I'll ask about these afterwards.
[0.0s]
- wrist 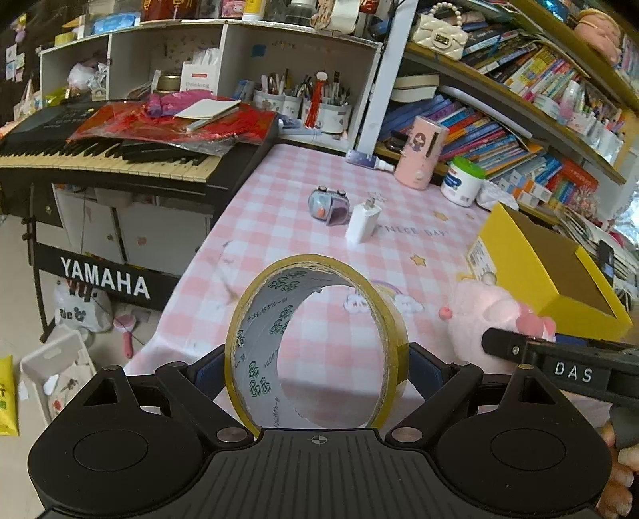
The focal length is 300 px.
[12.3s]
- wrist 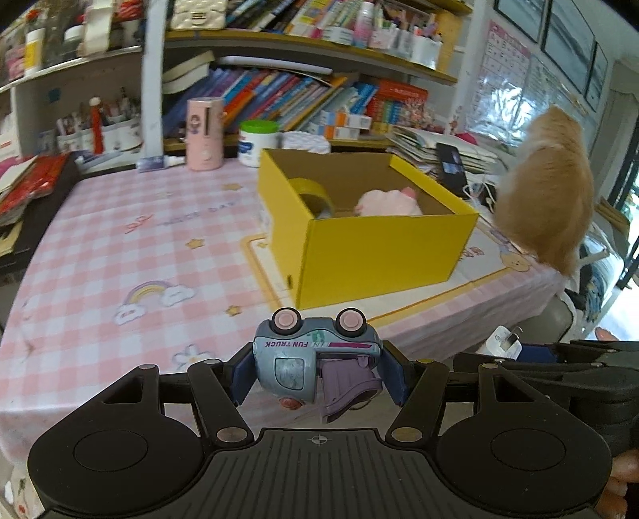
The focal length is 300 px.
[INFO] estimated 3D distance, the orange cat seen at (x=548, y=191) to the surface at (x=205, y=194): 690 millimeters.
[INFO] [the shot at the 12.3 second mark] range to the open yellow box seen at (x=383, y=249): 316 millimeters.
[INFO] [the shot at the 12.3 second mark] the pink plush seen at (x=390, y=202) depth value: 400 millimeters.
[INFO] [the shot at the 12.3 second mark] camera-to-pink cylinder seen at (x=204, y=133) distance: 543 millimeters.
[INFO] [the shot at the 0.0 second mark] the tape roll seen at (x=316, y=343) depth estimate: 283 millimeters.
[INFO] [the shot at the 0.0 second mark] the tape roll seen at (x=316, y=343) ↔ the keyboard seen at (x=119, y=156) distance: 523 millimeters.
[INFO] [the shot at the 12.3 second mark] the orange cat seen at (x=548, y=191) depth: 476 millimeters.
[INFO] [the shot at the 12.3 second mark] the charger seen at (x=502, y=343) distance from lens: 173 millimeters.
